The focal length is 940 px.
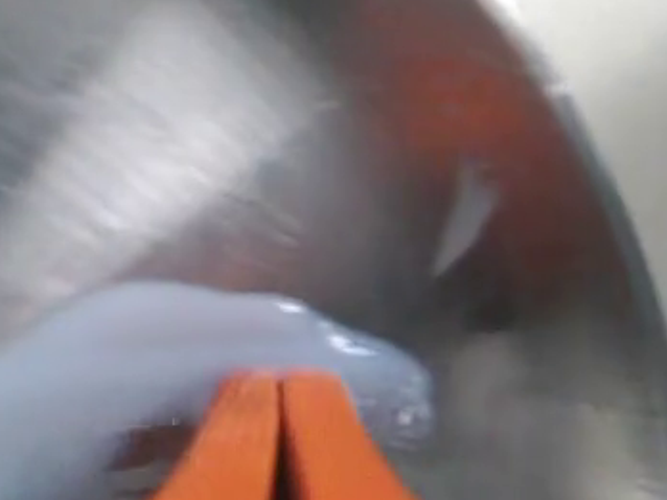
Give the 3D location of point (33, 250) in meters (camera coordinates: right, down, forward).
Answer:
(-0.035, 0.000, 0.108)

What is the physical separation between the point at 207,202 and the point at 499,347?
4.4cm

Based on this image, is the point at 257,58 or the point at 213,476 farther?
the point at 257,58

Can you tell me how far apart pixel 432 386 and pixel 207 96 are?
4.9 cm

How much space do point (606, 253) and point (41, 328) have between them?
7.4 centimetres

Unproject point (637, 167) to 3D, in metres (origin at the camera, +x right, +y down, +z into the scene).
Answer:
(0.042, -0.012, 0.135)

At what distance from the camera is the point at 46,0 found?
102 millimetres

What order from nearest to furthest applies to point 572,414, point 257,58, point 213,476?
point 213,476 < point 257,58 < point 572,414

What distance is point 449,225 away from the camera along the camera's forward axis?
0.123m

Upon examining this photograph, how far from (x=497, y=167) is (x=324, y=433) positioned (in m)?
0.044

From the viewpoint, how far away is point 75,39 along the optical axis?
10.4 cm

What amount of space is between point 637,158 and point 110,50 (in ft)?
0.245

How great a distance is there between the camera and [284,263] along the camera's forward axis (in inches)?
4.67

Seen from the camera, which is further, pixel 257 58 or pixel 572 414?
pixel 572 414

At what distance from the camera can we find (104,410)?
0.379 feet

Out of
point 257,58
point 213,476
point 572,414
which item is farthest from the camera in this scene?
point 572,414

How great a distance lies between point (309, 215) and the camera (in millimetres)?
118

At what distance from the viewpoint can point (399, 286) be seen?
124 millimetres

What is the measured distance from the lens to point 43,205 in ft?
0.351

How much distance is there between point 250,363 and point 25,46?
0.047m

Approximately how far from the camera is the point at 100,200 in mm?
109

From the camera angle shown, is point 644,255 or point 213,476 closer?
point 213,476

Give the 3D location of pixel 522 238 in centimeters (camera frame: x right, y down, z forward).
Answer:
(2.5, -0.2, 12.6)
